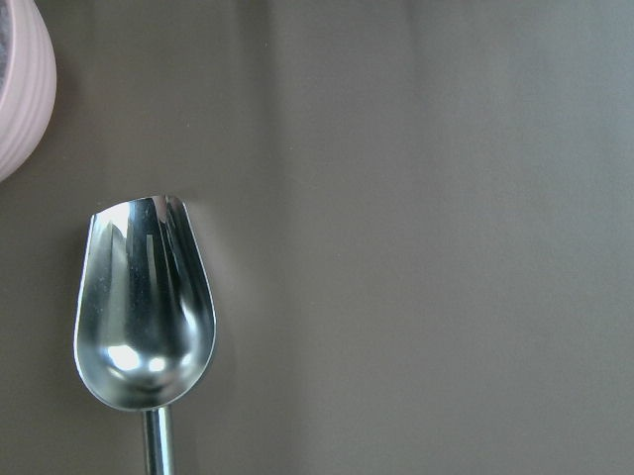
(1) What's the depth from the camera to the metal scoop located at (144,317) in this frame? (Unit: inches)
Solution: 12.5 in or so.
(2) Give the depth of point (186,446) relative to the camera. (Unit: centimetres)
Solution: About 33.7 cm from the camera.
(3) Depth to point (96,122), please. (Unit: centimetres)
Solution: Somewhere near 34.9 cm.
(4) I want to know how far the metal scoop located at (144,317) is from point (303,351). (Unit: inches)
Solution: roughly 4.5 in
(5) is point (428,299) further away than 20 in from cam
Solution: no
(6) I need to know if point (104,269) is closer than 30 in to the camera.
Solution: yes
